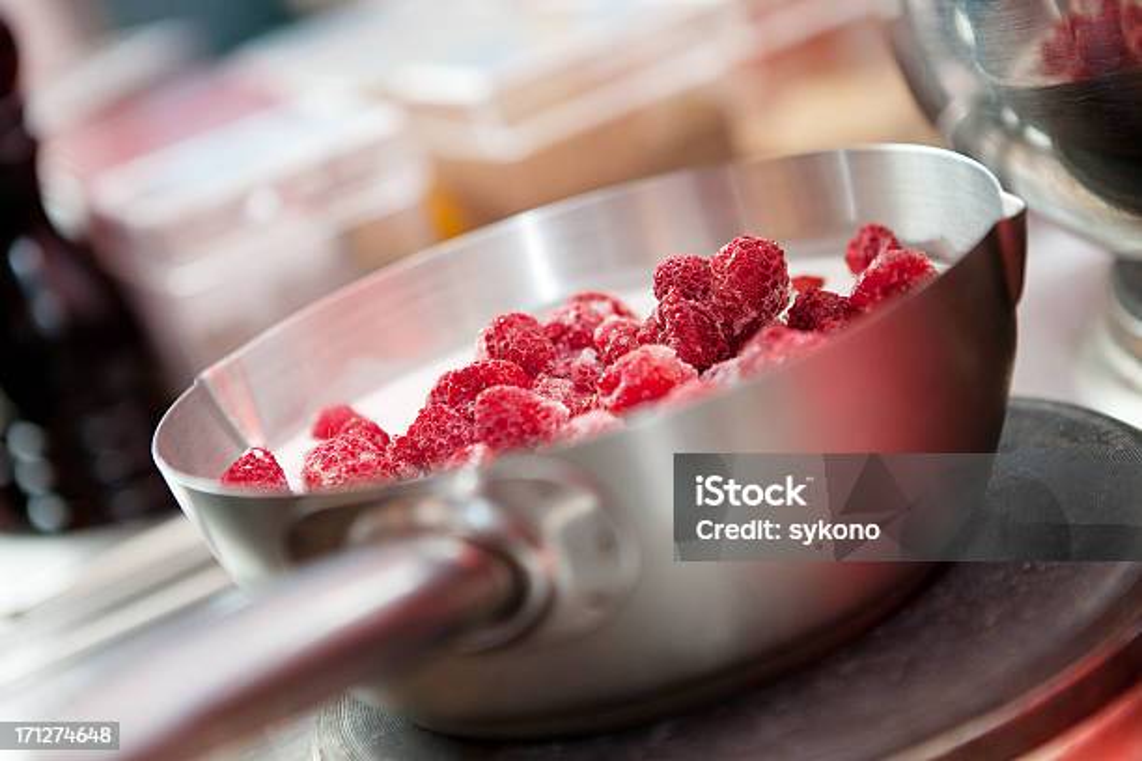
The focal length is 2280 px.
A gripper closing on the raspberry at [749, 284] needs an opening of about 2.2 centimeters.
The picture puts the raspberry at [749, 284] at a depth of 47.1 centimeters.
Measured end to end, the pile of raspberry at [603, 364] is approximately 15.1 centimeters.
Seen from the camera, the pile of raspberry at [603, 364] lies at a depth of 48.9 centimeters.
